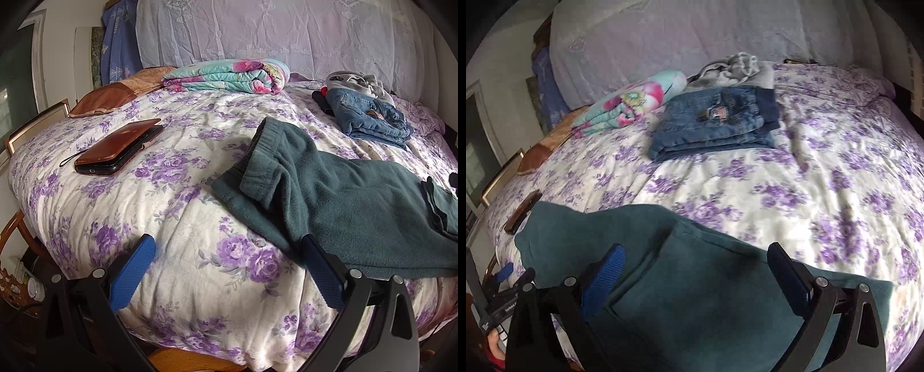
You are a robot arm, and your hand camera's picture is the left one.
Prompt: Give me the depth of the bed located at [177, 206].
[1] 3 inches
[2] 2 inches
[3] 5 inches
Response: 3

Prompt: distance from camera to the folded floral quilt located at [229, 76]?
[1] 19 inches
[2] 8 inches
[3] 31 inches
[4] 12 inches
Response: 1

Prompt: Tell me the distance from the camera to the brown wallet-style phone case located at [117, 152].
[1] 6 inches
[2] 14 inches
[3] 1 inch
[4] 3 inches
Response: 1

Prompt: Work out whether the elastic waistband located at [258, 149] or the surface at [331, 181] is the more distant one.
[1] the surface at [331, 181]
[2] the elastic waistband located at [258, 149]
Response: 1

